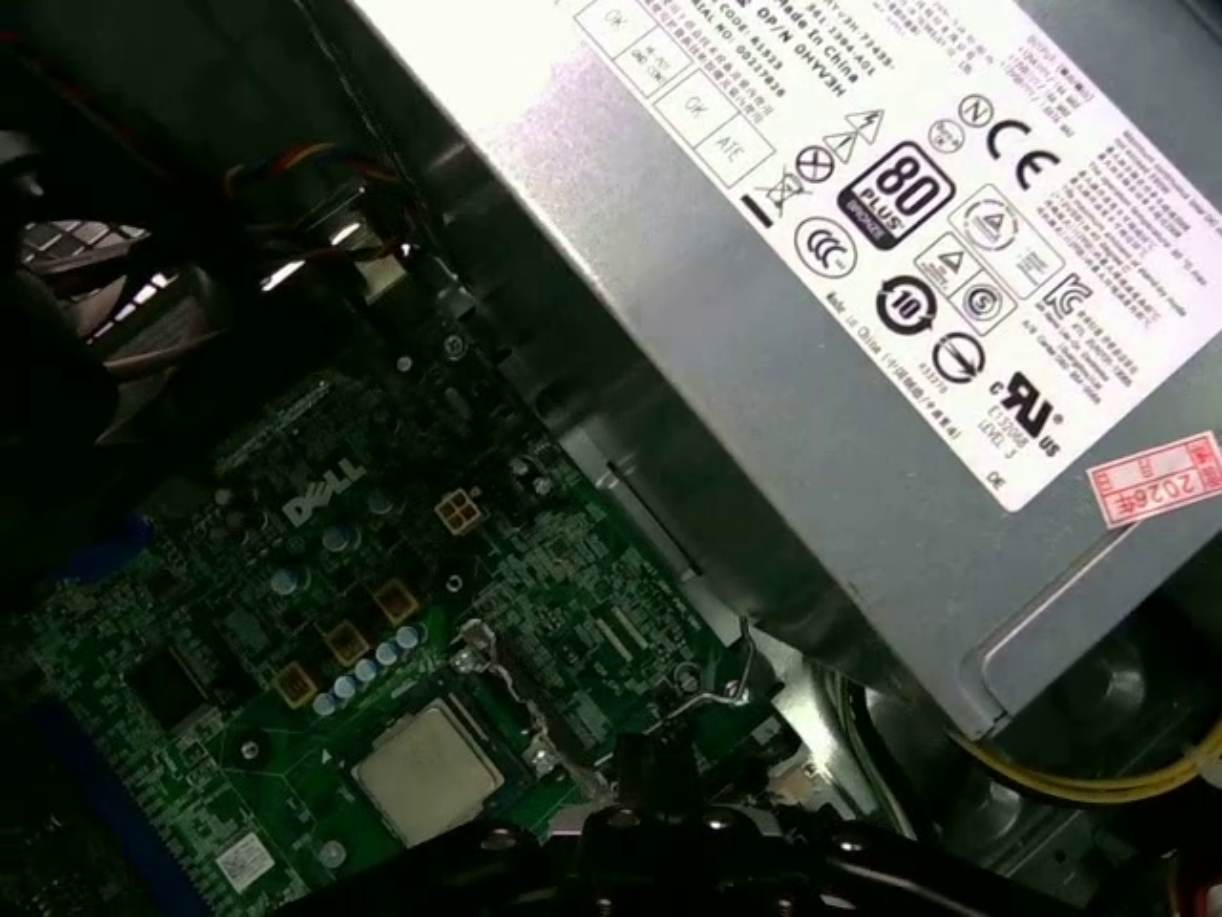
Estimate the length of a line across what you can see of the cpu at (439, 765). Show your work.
Actual size ≈ 3.3 cm
Edges: (380, 813), (474, 739)
Apparent size = √((474 - 380)² + (813 - 739)²) = 120 px
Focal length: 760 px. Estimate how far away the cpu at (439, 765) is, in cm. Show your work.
Distance = focal length × actual size / apparent size = 760 × 3.3 / 120 = 20.9 cm
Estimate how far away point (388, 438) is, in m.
0.227
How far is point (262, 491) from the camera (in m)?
0.225
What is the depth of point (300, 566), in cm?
22.2
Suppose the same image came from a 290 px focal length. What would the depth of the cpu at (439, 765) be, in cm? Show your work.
Distance = focal length × actual size / apparent size = 290 × 3.3 / 120 = 8.0 cm
